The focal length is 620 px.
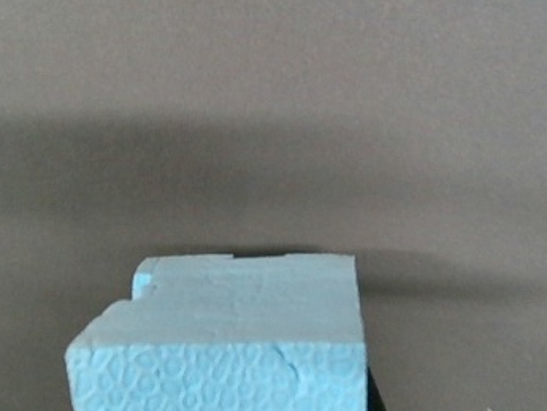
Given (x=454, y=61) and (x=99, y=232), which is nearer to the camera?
(x=454, y=61)

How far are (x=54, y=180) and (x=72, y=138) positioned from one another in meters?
0.015

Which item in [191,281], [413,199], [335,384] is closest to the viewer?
[335,384]

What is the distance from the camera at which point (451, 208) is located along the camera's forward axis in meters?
0.181

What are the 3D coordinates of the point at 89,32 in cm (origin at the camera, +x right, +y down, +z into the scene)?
(-5.3, -5.0, 17.5)

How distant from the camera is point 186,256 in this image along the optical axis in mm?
192

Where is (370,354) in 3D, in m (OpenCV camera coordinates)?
(0.031, 0.047, 0.196)

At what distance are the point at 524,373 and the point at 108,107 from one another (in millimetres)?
152

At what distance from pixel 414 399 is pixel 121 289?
0.101m

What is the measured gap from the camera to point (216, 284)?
0.152 metres

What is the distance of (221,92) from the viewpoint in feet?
0.581

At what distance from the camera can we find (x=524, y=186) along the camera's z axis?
0.177m

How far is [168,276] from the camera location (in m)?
0.161

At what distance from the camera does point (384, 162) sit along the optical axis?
7.04 inches

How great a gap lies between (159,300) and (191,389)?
0.100ft

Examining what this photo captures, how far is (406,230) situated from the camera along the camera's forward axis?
0.603ft

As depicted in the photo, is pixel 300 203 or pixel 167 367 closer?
pixel 167 367

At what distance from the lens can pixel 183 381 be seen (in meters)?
0.117

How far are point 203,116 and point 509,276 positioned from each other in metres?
0.103

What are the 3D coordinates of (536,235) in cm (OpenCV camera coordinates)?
(7.7, 0.9, 18.1)

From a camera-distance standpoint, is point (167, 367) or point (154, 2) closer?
point (167, 367)

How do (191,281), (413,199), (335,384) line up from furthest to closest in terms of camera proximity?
(413,199)
(191,281)
(335,384)
